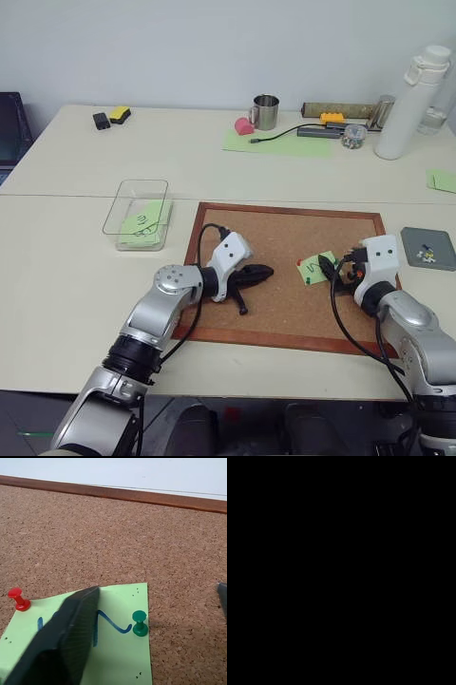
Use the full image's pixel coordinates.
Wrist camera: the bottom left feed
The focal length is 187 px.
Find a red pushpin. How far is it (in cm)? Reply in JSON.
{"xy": [18, 599], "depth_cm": 10.0}
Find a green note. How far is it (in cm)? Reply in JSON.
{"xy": [110, 647], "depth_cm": 8.9}
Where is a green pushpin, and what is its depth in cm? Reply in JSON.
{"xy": [139, 623], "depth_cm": 9.0}
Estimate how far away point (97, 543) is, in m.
0.141
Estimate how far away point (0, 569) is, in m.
0.129
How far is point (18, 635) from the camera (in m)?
0.096
